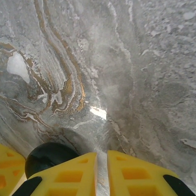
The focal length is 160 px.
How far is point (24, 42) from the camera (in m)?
0.098
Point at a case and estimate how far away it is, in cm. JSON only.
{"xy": [48, 157], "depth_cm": 9.9}
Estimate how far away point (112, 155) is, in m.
0.083
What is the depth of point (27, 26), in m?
0.093
